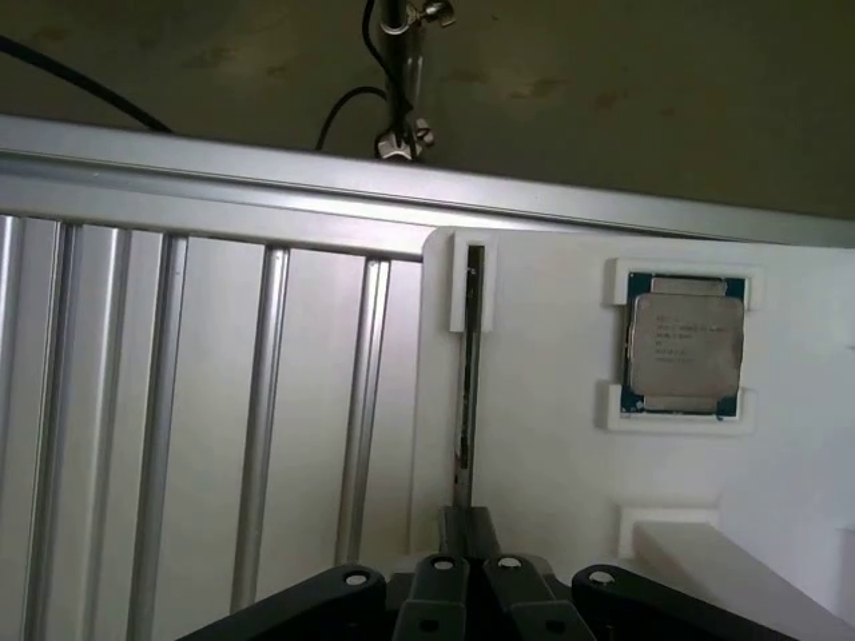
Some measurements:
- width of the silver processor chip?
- 0.042 m
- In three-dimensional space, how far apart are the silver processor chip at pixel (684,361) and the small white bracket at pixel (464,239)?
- 0.093 m
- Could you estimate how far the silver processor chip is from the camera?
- 0.191 m
